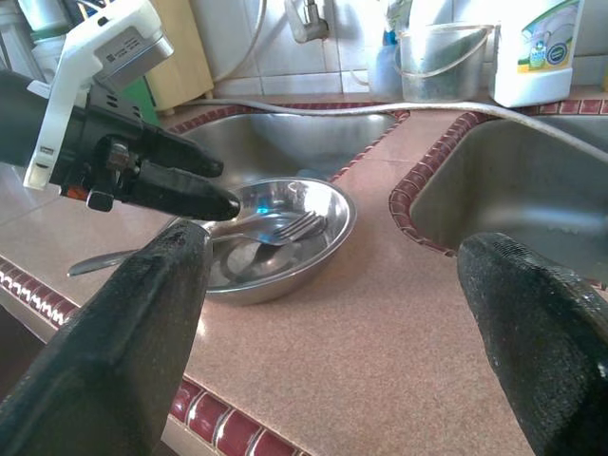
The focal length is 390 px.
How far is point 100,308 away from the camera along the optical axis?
0.06 meters

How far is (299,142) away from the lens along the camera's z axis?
2.272ft

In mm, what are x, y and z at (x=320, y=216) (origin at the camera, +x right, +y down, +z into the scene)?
(11, -6, 296)

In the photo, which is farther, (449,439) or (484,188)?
(484,188)

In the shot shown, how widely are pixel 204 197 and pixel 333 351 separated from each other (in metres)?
0.12

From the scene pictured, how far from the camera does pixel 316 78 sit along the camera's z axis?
0.71 meters

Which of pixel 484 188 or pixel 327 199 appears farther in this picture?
pixel 484 188

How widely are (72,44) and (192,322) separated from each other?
0.18 metres

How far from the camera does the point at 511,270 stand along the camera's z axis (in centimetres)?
7.7

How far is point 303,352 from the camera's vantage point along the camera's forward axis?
0.20 meters

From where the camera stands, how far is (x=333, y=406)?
0.560 ft

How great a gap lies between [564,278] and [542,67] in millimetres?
468

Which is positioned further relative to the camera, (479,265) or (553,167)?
(553,167)

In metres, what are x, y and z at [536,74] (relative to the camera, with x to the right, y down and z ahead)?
(0.266, -0.173, 0.438)

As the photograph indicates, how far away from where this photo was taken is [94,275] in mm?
303

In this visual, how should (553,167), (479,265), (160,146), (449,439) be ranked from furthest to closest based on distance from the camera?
1. (553,167)
2. (160,146)
3. (449,439)
4. (479,265)

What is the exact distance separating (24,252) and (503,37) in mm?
564

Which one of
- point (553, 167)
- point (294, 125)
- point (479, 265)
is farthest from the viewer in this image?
point (294, 125)

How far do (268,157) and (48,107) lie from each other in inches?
22.63

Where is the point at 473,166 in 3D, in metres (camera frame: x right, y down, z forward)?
(0.211, -0.073, 0.479)

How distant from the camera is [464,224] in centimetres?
49.1

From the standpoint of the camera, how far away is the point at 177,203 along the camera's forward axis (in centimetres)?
23.4

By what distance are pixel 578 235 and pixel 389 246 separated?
14.00 inches
